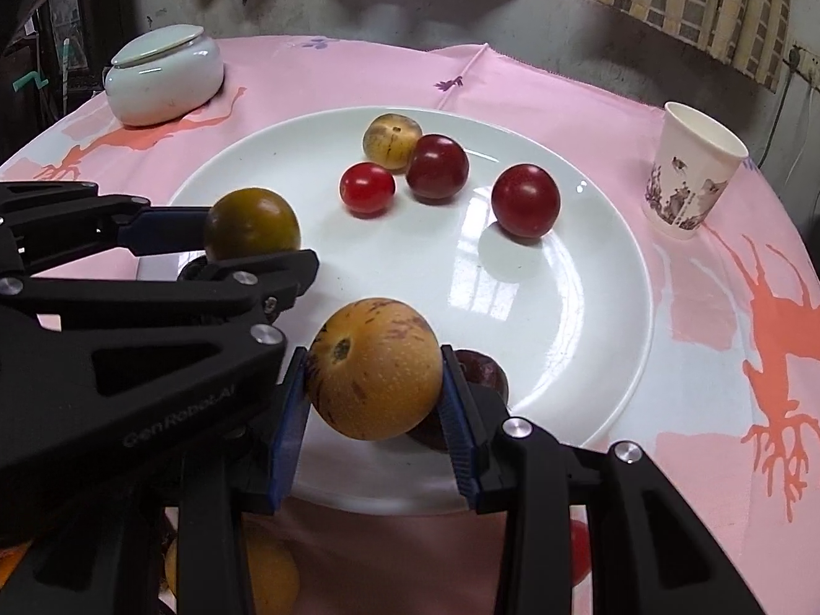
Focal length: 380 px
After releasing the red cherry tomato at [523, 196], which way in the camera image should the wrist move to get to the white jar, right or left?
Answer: left
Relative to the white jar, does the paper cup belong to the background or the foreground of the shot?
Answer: the foreground
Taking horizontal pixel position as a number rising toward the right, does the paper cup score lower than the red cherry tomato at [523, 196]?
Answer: no
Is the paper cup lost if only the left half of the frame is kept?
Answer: yes
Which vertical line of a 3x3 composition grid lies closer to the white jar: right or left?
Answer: left
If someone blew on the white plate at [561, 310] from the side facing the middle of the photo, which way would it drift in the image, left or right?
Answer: right
